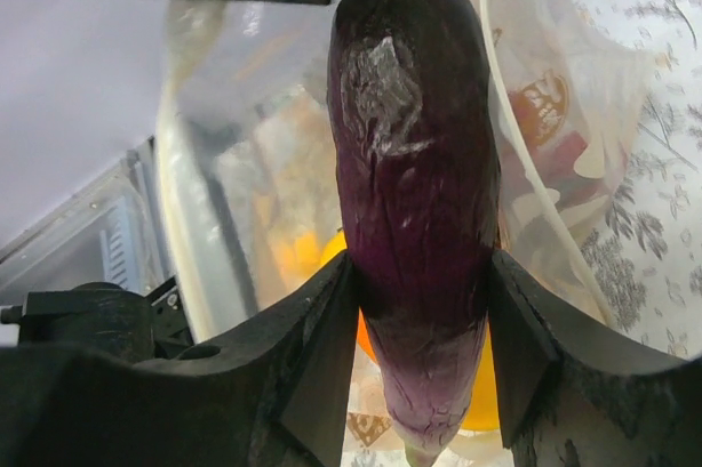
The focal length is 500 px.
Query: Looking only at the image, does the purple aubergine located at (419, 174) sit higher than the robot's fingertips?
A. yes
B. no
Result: A
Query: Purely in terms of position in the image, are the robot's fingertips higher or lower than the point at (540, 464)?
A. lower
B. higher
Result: B
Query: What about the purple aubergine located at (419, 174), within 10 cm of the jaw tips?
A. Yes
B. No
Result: A
